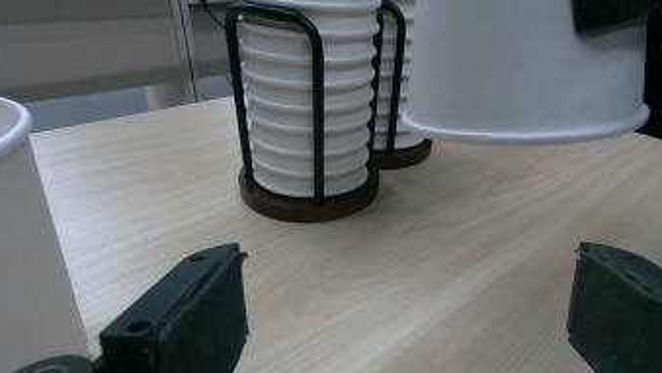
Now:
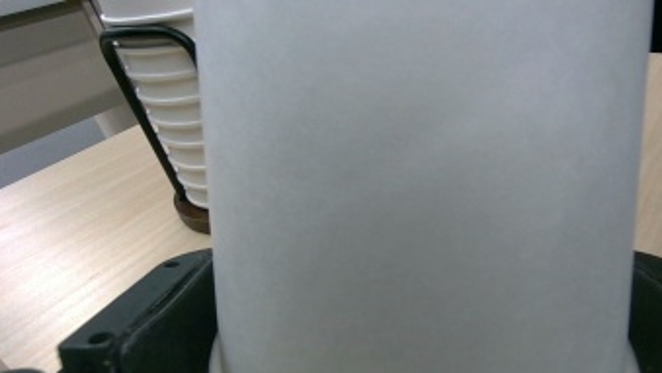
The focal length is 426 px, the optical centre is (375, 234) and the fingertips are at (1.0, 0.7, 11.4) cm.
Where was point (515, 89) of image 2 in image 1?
out of view
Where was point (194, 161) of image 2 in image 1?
[276, 142]
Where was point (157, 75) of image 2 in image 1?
[270, 54]
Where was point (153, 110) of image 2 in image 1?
[251, 86]
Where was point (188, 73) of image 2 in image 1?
[302, 60]
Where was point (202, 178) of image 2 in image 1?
[279, 161]
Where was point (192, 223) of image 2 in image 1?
[253, 201]
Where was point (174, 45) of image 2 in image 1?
[300, 32]
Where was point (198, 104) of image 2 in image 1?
[299, 90]
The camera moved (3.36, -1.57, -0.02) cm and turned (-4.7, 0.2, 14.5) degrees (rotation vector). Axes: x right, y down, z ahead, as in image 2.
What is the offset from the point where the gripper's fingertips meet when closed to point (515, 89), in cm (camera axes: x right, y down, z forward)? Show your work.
Match in image 1: out of view, so can't triangulate
Estimated depth ≈ 4.3 cm
Right of the camera = (x - centre x) * depth / focal length = (515 - 375) * 4.3 / 426 = 1.4 cm
Down from the camera = (y - centre y) * depth / focal length = (89 - 234) * 4.3 / 426 = -1.5 cm
Offset = (right, down, depth) - fingertips = (1.4, -1.5, 4.3) - (1.0, 0.7, 11.4) = (0.4, -2.2, -7.1) cm
Between the fingers? no
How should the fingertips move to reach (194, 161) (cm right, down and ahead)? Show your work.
Match in image 1: (276, 142)
Lens distortion: small
Corrected for the turn = (276, 142) rotated by (4.7, -0.2, -14.5) degrees = (248, 134)
Shift in x = 248 - 194 = 54 px
Pixels from centre = 248 - 375 = -127 px
Depth = (focal length * move right - pixels from centre * move ahead) / shift = (426 * 3.36 - (-127) * (-0.02)) / 54 = (1431.36 - 2.54) / 54 = 1428.82 / 54 = 26.5 cm
Right of the camera = (x - centre x) * depth / focal length = (194 - 375) * 26.5 / 426 = -11.3 cm
Down from the camera = (y - centre y) * depth / focal length = (161 - 234) * 26.5 / 426 = -4.5 cm
Offset = (right, down, depth) - fingertips = (-11.3, -4.5, 26.5) - (1.0, 0.7, 11.4) = (-12.3, -5.2, 15.1) cm
Between the fingers? no
